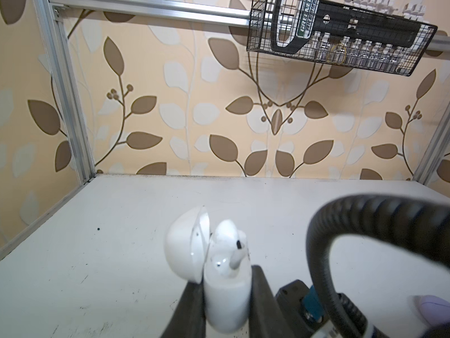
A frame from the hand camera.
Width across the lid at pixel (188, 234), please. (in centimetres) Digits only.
2.0
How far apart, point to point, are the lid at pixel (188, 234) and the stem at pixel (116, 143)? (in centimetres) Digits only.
61.7
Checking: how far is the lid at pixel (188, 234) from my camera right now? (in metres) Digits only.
0.082
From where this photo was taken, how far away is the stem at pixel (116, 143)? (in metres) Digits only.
0.593
